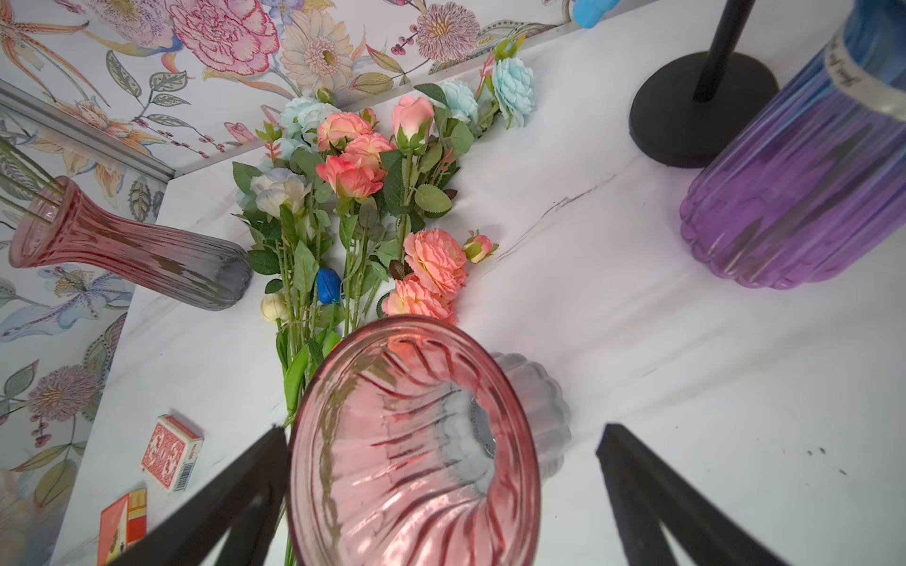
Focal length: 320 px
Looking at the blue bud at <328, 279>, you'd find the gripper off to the right in this shot.
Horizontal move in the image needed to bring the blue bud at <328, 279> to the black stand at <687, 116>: right.
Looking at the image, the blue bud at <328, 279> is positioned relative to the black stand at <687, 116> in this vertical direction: down.
